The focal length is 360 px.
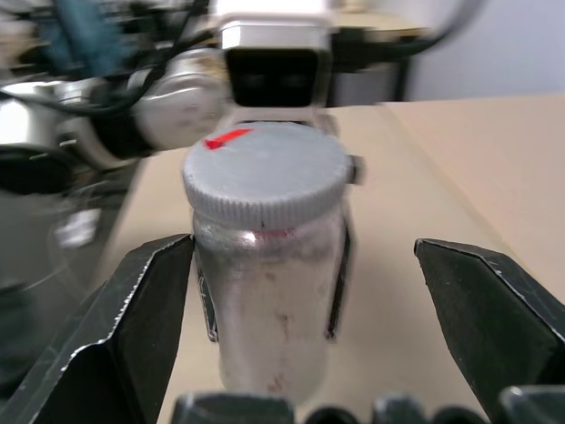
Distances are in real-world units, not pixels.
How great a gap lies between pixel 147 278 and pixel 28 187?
0.865 ft

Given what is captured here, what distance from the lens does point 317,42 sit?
13.8 cm

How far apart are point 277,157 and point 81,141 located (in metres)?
0.210

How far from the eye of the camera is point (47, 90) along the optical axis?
0.830 ft

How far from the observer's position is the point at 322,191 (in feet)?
0.287

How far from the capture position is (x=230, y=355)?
114 mm

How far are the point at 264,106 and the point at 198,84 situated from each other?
9.0 centimetres

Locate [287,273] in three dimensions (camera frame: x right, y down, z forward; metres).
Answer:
(0.001, 0.016, 0.094)

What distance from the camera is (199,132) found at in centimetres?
25.9

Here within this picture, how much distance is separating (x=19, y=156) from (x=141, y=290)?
0.238 meters

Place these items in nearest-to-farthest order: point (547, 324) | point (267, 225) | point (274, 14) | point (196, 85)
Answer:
point (547, 324) → point (267, 225) → point (274, 14) → point (196, 85)

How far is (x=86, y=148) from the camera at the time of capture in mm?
256

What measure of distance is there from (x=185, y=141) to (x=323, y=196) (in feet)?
0.658

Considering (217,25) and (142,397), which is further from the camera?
(217,25)

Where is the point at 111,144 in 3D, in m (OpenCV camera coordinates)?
(-0.126, -0.050, 0.262)

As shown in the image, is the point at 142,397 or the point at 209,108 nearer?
the point at 142,397

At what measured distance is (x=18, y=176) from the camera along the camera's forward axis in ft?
0.833

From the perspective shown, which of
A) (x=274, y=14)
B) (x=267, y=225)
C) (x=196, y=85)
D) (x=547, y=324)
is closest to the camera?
(x=547, y=324)

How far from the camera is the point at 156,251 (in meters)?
0.075

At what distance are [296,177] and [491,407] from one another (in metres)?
0.064

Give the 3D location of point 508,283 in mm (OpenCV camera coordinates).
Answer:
(43, 14, 68)

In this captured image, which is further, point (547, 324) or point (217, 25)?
point (217, 25)

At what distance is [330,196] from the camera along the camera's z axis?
3.55 inches
